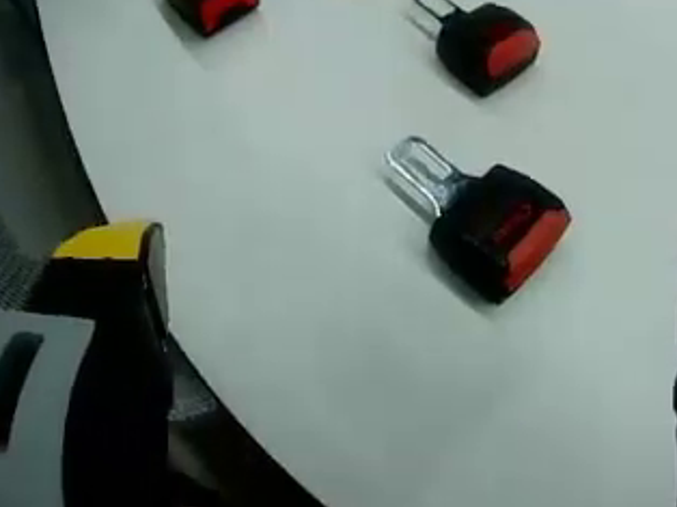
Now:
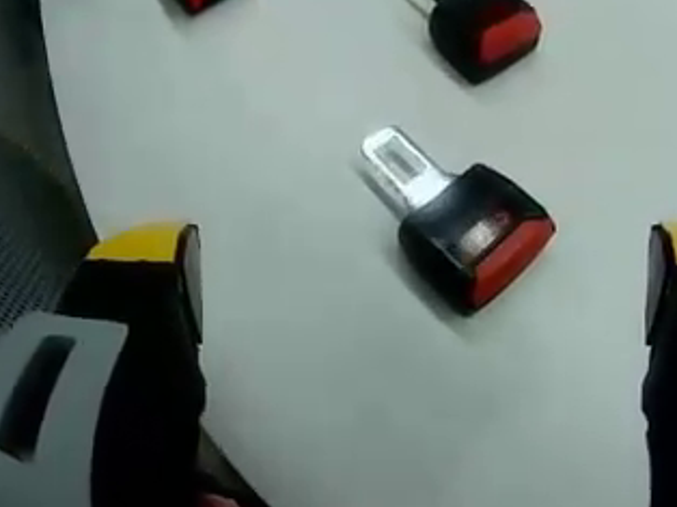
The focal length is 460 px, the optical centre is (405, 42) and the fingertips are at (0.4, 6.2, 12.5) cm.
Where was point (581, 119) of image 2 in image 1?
[583, 125]
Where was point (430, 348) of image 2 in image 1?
[460, 334]
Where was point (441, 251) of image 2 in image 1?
[476, 246]
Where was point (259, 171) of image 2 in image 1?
[283, 184]
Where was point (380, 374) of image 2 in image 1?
[417, 363]
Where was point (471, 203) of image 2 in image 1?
[498, 201]
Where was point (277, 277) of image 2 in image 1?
[308, 280]
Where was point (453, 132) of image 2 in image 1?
[466, 140]
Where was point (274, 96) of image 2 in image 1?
[292, 114]
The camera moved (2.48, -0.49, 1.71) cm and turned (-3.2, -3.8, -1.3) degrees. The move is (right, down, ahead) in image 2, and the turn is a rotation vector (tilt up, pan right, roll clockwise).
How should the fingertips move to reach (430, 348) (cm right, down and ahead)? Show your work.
In image 1: (460, 334)
Lens distortion: too large to triangulate
Estimated depth: about 15.9 cm
Right of the camera: about 1.0 cm
Down from the camera: about 12.6 cm
From the fingertips = (right, down, depth) - fingertips = (1.0, 12.6, 15.9) - (0.4, 6.2, 12.5) = (0.6, 6.4, 3.4) cm
If I closed now, would that point be between the fingertips? no
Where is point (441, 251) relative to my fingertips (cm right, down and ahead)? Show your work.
In image 1: (476, 246)
Lens distortion: significant, but it mostly cancels in the depth
Without the rotation = (476, 246) rotated by (3.2, 3.8, 1.3) degrees = (501, 220)
Shift in x = 501 - 441 = 60 px
Pixels from centre = 501 - 405 = 96 px
Depth = (focal length * move right - pixels from centre * move ahead) / shift = (460 * 2.48 - 96 * 1.71) / 60 = (1140.8 - 164.16) / 60 = 976.64 / 60 = 16.3 cm
Right of the camera: about 1.4 cm
Down from the camera: about 8.0 cm
From the fingertips = (right, down, depth) - fingertips = (1.4, 8.0, 16.3) - (0.4, 6.2, 12.5) = (1.0, 1.8, 3.8) cm
If I closed now, would that point be between the fingertips? no
